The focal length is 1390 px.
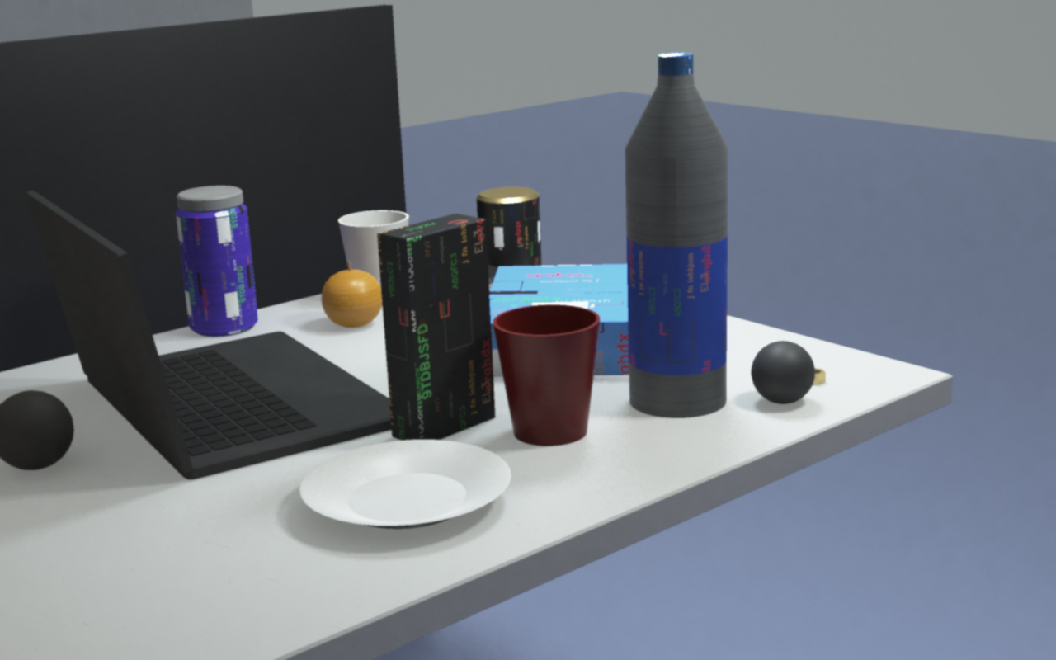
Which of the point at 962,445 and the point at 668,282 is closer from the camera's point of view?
the point at 668,282

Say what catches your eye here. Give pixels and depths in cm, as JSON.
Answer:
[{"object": "ball", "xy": [34, 430], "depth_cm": 113.2}, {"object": "plate", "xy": [405, 483], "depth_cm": 110.2}]

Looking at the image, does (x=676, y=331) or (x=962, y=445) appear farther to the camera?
(x=962, y=445)

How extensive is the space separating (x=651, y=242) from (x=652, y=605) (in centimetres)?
113.3

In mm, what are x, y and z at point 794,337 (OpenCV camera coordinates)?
(273, 7, 1428)

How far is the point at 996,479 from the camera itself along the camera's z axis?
2595 mm

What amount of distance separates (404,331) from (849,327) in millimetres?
2521

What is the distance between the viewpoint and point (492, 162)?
228.60 inches

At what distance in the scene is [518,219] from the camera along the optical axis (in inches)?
63.24

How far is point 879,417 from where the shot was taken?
123.7 cm

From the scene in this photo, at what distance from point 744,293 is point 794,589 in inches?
66.75

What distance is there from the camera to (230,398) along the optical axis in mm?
1280

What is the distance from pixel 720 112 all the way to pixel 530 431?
5.858m

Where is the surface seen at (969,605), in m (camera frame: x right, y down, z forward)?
(0.684, 0.427, 2.153)

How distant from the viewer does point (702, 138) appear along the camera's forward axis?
1.160 metres

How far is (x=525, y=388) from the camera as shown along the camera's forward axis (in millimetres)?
1156

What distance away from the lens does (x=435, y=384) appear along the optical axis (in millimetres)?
1179

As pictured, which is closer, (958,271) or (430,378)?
(430,378)
